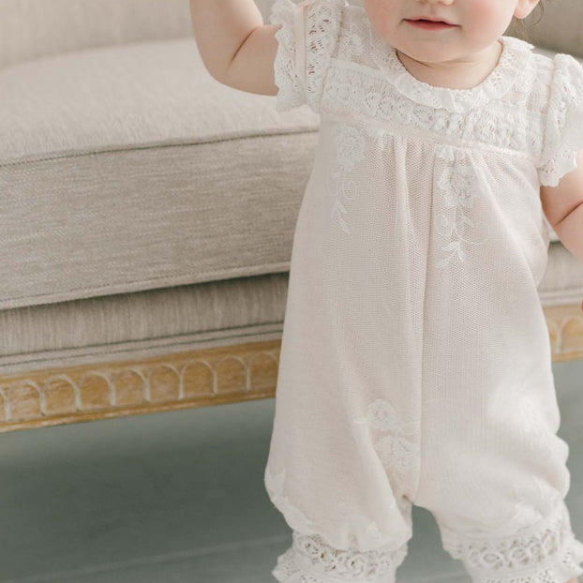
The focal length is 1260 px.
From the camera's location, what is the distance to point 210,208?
3.67ft

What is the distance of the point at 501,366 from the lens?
101cm

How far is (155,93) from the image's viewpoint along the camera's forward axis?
1.22 meters

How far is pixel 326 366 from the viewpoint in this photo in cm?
101

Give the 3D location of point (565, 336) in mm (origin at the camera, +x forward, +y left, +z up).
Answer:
(1234, -271, -45)

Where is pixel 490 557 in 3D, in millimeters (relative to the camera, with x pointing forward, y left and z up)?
(1080, -172, -230)

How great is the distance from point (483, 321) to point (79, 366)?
37 centimetres

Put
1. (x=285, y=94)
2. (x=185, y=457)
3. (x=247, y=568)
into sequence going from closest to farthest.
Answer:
(x=285, y=94), (x=247, y=568), (x=185, y=457)

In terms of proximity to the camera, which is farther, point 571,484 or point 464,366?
point 571,484

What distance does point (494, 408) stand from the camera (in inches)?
39.8

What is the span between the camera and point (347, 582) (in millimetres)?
1067

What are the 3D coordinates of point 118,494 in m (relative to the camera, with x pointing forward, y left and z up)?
(1.63, 0.22, -0.26)

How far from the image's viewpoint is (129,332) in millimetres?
1143

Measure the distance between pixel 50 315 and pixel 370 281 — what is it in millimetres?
315

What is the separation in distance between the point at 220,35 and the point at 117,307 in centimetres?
27

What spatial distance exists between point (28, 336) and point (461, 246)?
40 cm

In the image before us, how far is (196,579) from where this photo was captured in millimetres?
1404

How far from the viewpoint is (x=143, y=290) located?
114 cm

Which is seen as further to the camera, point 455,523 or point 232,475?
point 232,475

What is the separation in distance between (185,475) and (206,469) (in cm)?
3

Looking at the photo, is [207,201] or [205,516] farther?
[205,516]

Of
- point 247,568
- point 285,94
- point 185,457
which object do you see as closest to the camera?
point 285,94

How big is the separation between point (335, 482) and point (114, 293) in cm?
27
